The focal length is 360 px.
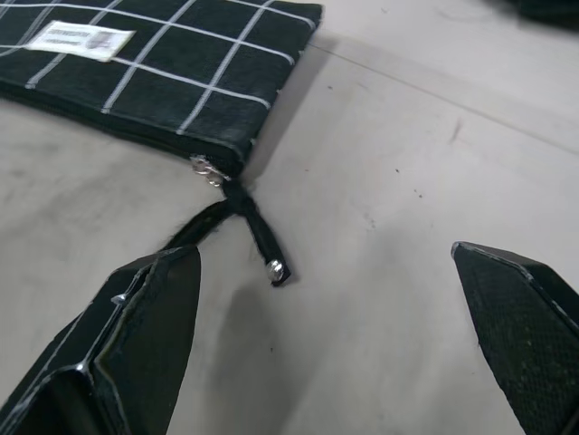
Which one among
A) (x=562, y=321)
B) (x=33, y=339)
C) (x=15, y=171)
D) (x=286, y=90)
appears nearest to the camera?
(x=562, y=321)

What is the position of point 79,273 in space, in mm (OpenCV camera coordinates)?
(-70, 19, 119)

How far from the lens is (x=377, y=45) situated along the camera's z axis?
21.2cm

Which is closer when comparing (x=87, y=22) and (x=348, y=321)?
(x=348, y=321)

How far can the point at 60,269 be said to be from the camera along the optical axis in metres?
0.120

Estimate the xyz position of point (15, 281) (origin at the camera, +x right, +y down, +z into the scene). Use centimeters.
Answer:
(-9.1, 2.1, 11.7)

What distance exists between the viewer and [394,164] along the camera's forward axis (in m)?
0.156

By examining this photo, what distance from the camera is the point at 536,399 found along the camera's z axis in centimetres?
6.7

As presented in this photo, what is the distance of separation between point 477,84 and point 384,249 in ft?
0.415

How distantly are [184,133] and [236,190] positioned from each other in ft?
0.101

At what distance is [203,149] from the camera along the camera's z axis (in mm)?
142

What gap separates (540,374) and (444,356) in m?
0.042

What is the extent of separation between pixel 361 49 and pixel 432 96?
0.175ft

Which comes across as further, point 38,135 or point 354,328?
point 38,135

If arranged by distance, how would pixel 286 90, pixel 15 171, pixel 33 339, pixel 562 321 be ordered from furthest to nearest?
1. pixel 286 90
2. pixel 15 171
3. pixel 33 339
4. pixel 562 321

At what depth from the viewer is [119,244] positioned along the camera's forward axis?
12.6cm

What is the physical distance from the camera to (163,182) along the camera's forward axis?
0.142 metres

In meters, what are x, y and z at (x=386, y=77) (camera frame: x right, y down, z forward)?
(0.055, -0.077, 0.194)

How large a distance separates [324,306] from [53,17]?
18.7 centimetres

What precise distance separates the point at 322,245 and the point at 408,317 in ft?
0.123

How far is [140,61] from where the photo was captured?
0.157m

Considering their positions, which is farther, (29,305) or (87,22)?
(87,22)

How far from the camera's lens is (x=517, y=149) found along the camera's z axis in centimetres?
16.5
